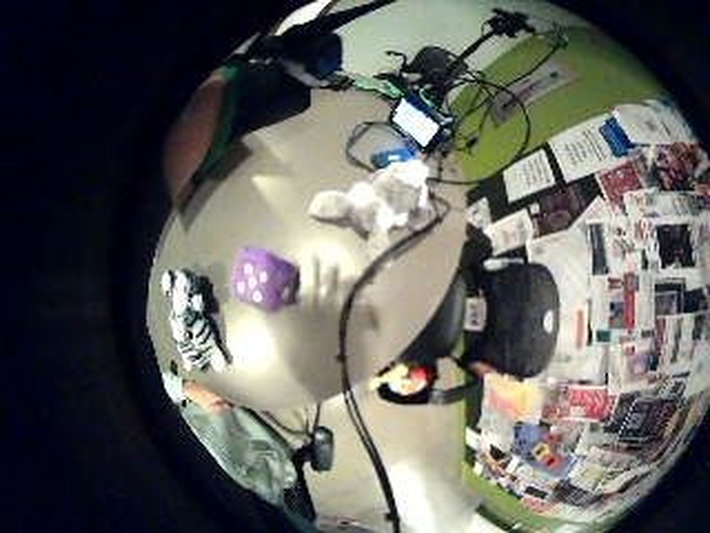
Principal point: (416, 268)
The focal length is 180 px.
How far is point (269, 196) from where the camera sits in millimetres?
245

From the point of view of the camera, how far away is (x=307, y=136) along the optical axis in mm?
283

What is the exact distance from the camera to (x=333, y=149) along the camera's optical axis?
1.020ft

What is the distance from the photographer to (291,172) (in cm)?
26.7

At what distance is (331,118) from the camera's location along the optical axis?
0.311 metres

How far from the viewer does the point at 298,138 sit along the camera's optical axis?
0.894ft

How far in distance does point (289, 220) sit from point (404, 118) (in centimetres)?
33.8

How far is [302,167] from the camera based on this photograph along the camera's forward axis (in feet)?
0.914

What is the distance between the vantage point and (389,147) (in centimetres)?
37.8

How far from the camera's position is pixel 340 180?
0.314m

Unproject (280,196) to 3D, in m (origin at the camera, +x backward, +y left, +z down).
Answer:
(-0.256, 0.250, -0.133)

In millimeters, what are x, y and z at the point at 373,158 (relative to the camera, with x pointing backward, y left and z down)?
(-342, 92, -238)

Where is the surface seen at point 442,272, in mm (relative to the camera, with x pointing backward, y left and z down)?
(-394, -57, 7)
